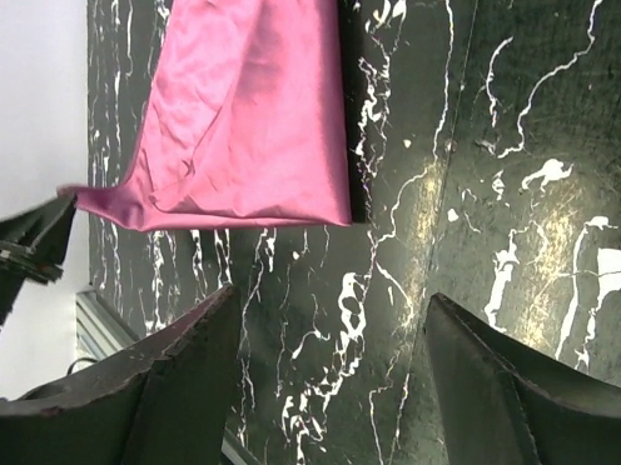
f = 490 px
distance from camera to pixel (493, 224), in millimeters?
235 mm

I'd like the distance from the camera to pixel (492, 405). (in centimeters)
8.4 cm

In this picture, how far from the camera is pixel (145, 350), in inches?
3.8 in

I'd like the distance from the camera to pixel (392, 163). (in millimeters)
280 mm

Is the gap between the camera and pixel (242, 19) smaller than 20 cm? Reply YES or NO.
NO

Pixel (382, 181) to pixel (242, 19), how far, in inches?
7.3 in

